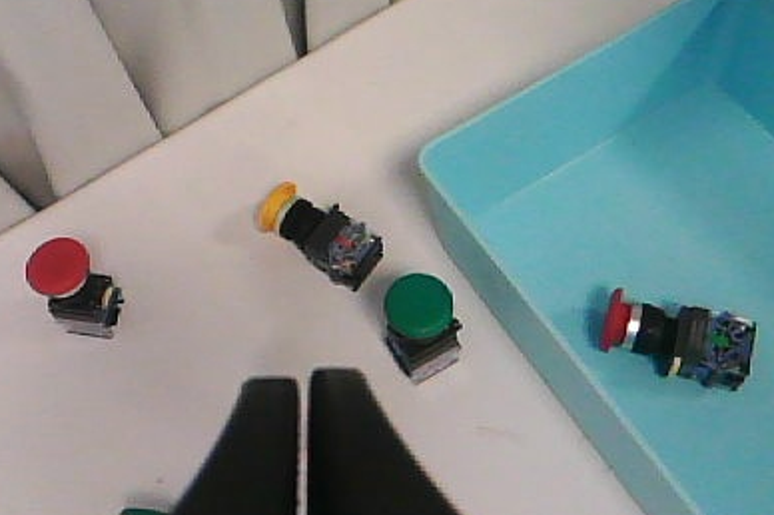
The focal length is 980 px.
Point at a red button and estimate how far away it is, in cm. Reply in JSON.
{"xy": [56, 270], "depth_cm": 57.6}
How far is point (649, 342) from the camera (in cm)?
54.2
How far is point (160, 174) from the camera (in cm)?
69.2
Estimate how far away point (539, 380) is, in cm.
57.3
